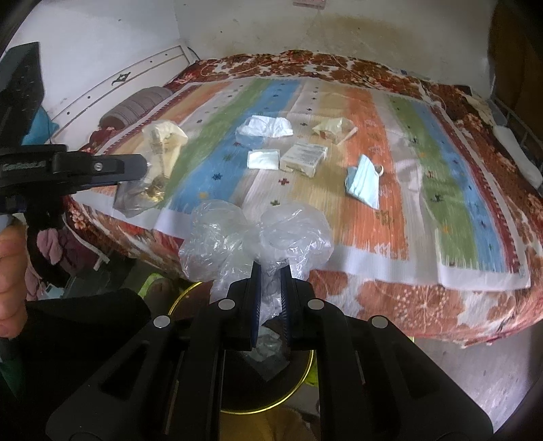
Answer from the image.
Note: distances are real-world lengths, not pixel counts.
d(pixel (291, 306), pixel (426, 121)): 84 centimetres
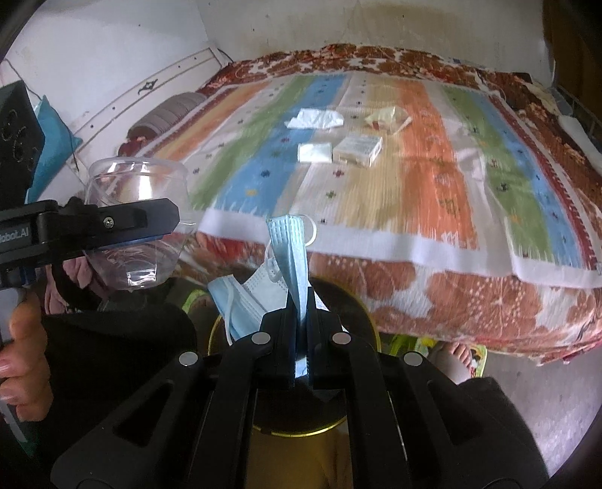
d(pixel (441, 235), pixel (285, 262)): 27 centimetres
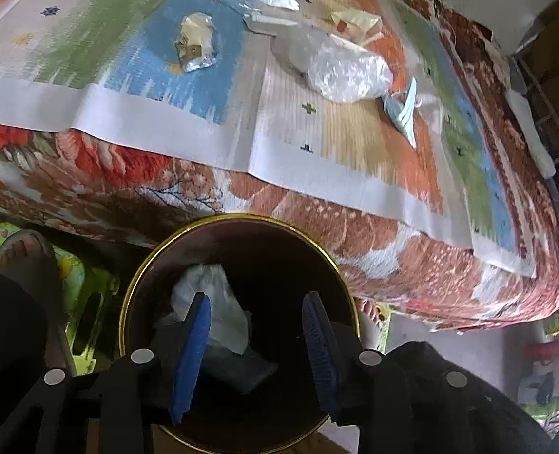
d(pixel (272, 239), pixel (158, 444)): 26 centimetres
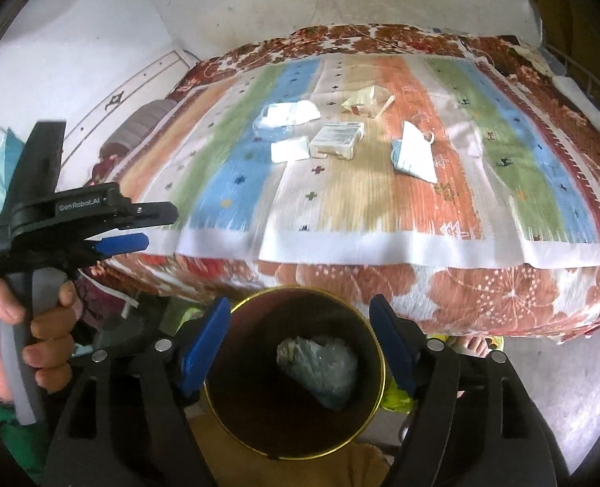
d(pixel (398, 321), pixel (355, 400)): 37 centimetres
